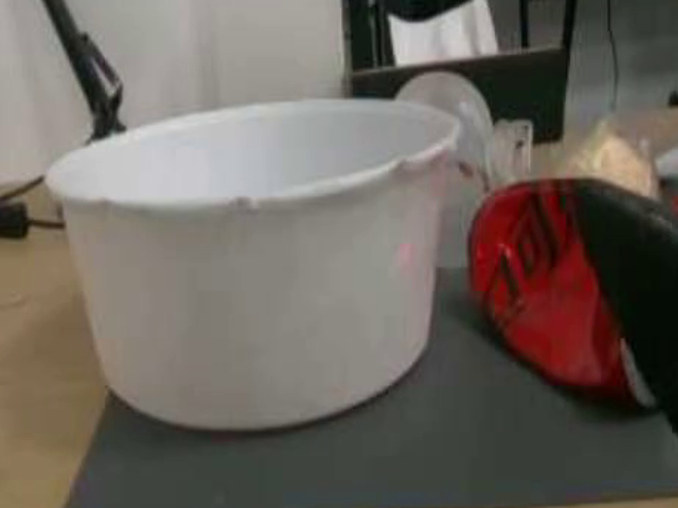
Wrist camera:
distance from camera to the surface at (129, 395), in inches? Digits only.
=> 13.6
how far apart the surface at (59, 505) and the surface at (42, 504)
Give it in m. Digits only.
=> 0.008
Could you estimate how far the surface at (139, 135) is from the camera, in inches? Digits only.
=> 18.1
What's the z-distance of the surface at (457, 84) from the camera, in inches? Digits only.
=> 22.8
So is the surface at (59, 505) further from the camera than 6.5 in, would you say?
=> Yep.
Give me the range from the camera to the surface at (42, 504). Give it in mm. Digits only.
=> 292
